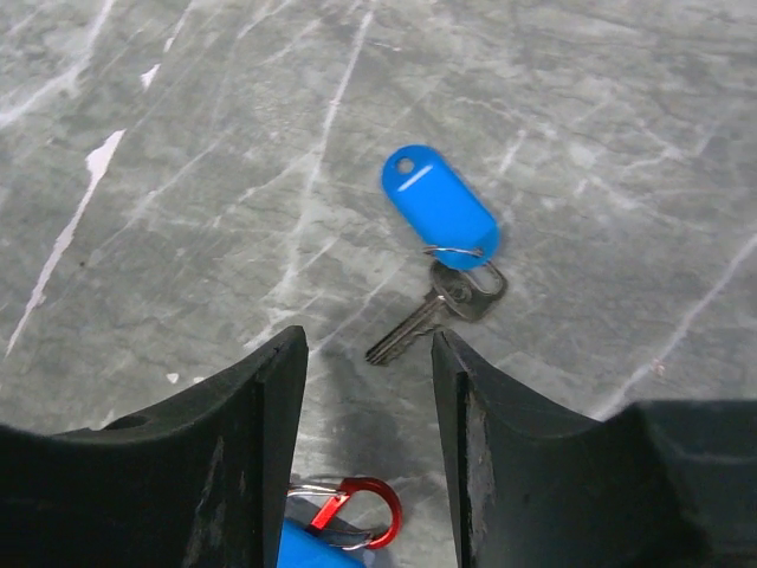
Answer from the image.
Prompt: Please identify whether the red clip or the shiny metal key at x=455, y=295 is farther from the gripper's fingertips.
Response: red clip

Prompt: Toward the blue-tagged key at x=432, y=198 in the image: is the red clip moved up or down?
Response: up

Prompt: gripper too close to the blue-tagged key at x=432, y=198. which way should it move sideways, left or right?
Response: left

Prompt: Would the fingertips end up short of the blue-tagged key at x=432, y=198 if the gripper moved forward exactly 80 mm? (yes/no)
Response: no

